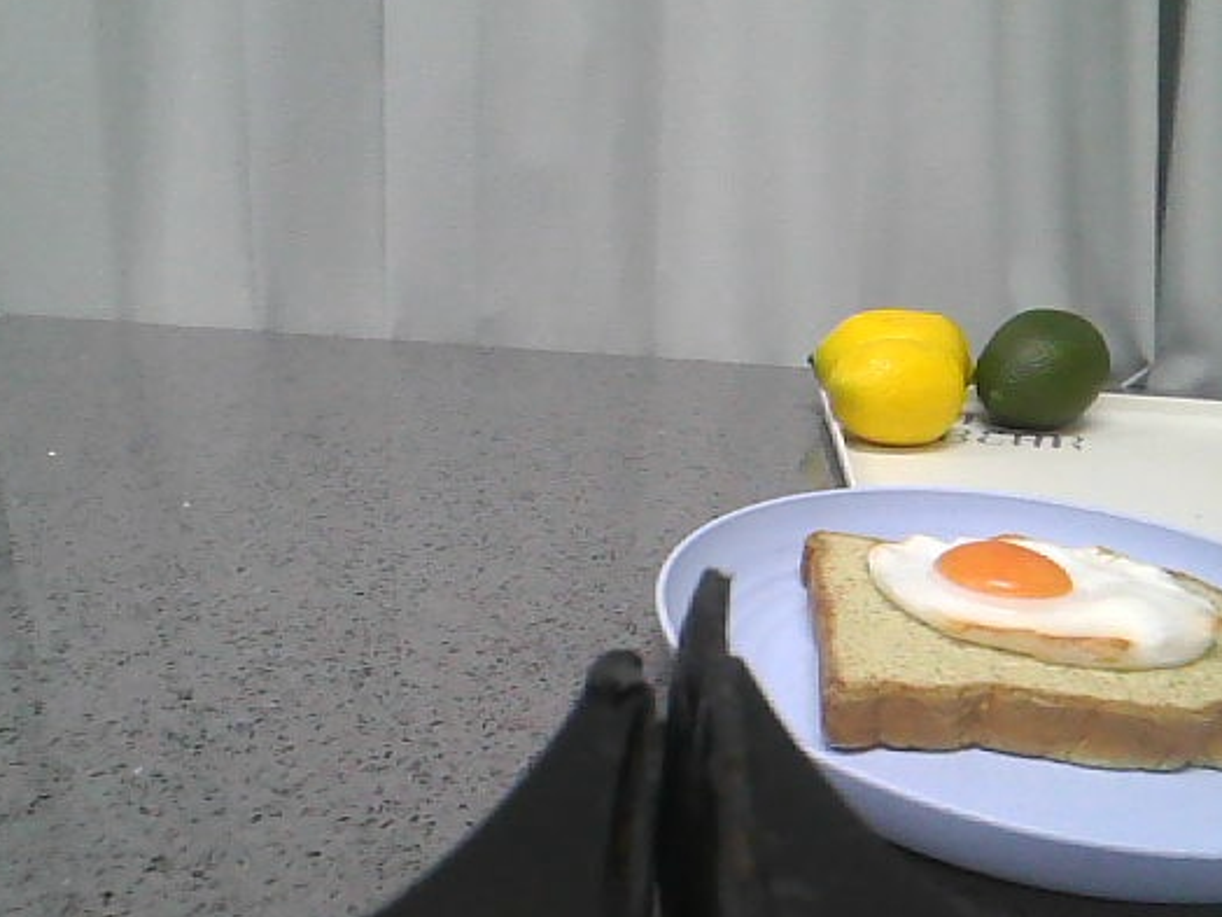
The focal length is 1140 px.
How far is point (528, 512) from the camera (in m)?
0.49
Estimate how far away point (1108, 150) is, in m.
0.73
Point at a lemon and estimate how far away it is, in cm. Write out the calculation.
Pixel: (896, 393)
Opposite edges: (829, 390), (964, 390)
Span in pixels = 964 - 829 = 135 px
True span: about 6.9 cm
Distance from the camera = focal length * true span / span in pixels = 1140 * 6.9 / 135 = 58.3 cm
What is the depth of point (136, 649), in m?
0.35
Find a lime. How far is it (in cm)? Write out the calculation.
Pixel: (1045, 362)
Opposite edges: (975, 368), (1108, 368)
Span in pixels = 1108 - 975 = 133 px
True span: about 7.1 cm
Distance from the camera = focal length * true span / span in pixels = 1140 * 7.1 / 133 = 60.9 cm
